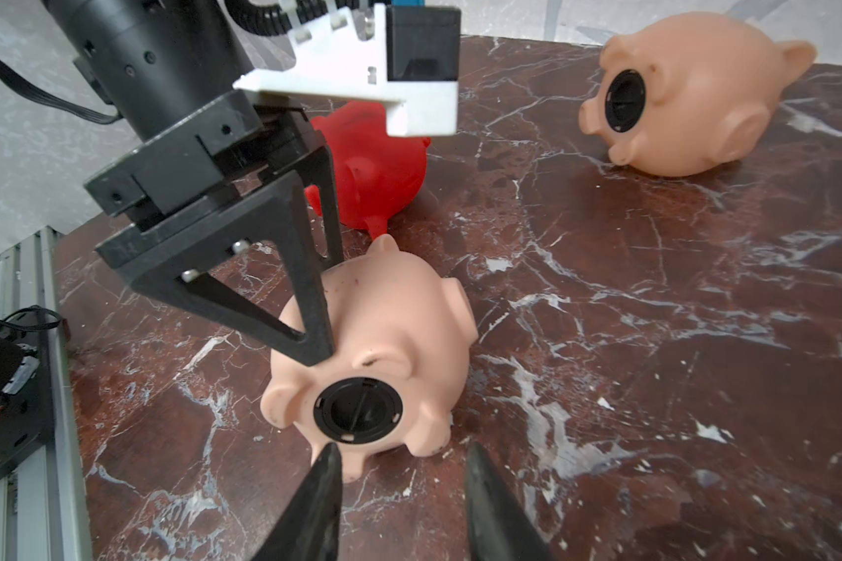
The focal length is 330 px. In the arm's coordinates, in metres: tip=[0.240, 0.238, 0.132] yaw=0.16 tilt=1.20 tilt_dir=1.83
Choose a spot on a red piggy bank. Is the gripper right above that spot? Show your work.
Red piggy bank: at (379, 163)
Spot straight below the gripper: (457, 519)
Offset right in the picture ≈ -0.031 m
Offset up in the picture ≈ 0.220 m
Picture right, in the arm's axes = (cos(yaw), sin(yaw)) = (cos(0.16), sin(0.16)) = (0.987, 0.159)
Picture up, in the arm's axes = (-sin(yaw), cos(yaw)) = (-0.159, 0.987)
Move = offset right * picture right + offset up * picture up = -0.031 * (0.987, 0.159) + 0.220 * (-0.159, 0.987) = (-0.066, 0.212) m
Target = tip + move = (0.240, 0.238) + (-0.066, 0.212) = (0.174, 0.450) m
Length of the move = sqrt((-0.066)^2 + 0.212^2) = 0.222 m
Lined up (within 0.02 m)? 0.222 >= 0.02, so no
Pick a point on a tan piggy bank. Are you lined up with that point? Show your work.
Tan piggy bank: at (683, 106)
Spot straight below the gripper: (457, 519)
Offset right in the picture ≈ 0.189 m
Offset up in the picture ≈ 0.206 m
Picture right, in the arm's axes = (cos(yaw), sin(yaw)) = (cos(0.16), sin(0.16)) = (0.987, 0.159)
Picture up, in the arm's axes = (-sin(yaw), cos(yaw)) = (-0.159, 0.987)
Move = offset right * picture right + offset up * picture up = 0.189 * (0.987, 0.159) + 0.206 * (-0.159, 0.987) = (0.154, 0.233) m
Target = tip + move = (0.240, 0.238) + (0.154, 0.233) = (0.394, 0.471) m
Length of the move = sqrt(0.154^2 + 0.233^2) = 0.279 m
Lined up (within 0.02 m)? 0.279 >= 0.02, so no
